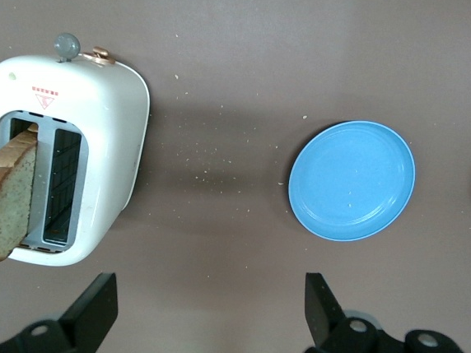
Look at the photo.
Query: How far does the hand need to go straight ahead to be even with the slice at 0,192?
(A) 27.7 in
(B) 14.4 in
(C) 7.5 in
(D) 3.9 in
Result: (D)
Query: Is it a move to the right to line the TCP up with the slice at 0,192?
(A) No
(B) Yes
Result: (A)
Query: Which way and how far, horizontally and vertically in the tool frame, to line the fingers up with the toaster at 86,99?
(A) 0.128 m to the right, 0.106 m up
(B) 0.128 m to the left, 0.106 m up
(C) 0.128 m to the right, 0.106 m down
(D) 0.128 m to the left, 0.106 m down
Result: (B)
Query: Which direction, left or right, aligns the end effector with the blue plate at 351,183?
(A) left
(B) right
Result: (B)
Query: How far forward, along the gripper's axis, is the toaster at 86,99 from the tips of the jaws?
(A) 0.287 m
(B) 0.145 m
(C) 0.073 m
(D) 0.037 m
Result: (B)
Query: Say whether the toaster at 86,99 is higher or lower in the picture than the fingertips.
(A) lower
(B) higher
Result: (B)
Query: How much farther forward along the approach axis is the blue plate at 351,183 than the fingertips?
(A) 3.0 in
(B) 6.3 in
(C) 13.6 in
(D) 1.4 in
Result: (C)
